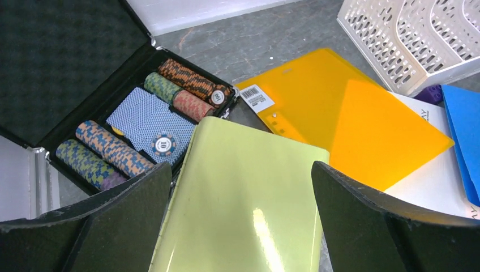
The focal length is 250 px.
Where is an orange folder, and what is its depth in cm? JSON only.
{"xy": [330, 110], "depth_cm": 45.2}
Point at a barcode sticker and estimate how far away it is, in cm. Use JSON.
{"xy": [254, 96], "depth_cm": 47.4}
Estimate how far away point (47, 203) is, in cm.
41.8
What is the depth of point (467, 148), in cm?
40.3
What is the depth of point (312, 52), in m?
0.550
